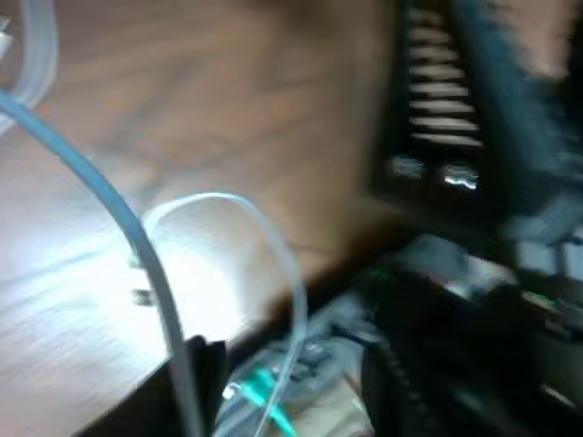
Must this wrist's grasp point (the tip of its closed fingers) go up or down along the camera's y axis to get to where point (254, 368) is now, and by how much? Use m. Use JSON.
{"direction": "down", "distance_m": 0.085}

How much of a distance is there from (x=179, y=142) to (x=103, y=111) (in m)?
0.045

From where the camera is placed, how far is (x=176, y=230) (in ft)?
0.855

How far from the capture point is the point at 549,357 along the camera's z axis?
0.165 meters

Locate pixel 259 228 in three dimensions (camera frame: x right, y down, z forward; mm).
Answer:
(-24, 8, 293)

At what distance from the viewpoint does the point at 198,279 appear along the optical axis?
0.279 metres

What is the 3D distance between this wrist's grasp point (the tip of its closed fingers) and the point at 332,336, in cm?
25.8

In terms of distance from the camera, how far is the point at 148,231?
252mm

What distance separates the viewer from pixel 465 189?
106 millimetres

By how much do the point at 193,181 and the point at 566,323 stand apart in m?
0.211

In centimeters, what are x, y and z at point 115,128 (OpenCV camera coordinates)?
(-10.0, -5.1, 22.5)

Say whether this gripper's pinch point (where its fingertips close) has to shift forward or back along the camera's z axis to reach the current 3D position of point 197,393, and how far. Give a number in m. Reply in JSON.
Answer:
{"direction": "back", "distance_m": 0.027}

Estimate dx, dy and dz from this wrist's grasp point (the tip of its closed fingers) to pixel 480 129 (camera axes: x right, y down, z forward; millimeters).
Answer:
(47, -56, 3)

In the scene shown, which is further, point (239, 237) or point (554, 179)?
point (239, 237)

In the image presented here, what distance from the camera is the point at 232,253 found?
0.287m

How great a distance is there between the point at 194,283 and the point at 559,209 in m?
0.228

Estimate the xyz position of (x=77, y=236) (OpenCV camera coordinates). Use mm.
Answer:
(-125, 10, 230)

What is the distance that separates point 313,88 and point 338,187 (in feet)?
0.266

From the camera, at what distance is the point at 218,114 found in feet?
0.827

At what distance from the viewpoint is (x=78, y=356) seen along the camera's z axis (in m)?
0.251

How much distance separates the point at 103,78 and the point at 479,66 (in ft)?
0.639

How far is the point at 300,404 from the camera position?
1.137 ft

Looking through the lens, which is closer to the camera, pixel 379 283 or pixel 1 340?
pixel 1 340

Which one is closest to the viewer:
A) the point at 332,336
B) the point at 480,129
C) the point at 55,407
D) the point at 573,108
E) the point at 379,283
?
the point at 480,129

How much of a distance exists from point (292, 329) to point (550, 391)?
0.639 ft

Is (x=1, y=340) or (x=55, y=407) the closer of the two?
(x=1, y=340)

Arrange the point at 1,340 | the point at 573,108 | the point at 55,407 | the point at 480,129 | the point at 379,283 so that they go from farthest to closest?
the point at 379,283, the point at 55,407, the point at 1,340, the point at 573,108, the point at 480,129
